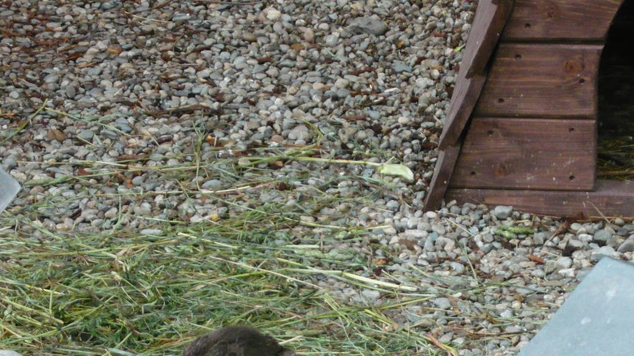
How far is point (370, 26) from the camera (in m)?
5.683
